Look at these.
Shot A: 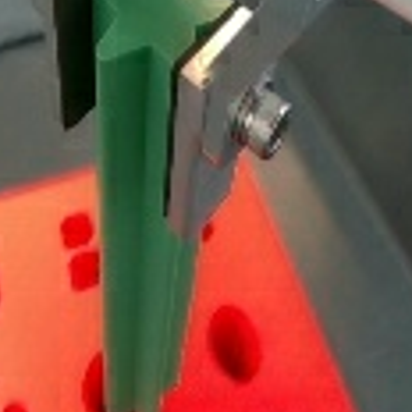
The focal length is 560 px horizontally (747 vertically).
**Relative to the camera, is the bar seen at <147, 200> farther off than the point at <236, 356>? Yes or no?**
no

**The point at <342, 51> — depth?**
47.0 cm

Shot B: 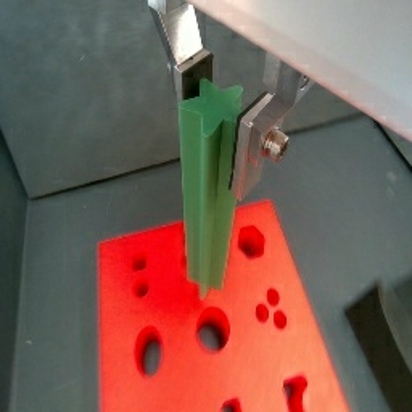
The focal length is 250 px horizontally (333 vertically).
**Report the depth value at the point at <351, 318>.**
32.0 cm

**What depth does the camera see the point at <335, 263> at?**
36.2 cm

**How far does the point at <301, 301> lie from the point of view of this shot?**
28.4 cm

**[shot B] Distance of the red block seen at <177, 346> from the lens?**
25.9 cm

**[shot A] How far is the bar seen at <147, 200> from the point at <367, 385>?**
25.4 cm

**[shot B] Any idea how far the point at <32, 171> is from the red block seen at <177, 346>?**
30.0 cm

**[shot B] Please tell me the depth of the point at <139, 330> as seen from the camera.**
26.4 cm

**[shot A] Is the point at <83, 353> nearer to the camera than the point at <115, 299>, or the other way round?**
the point at <115, 299>

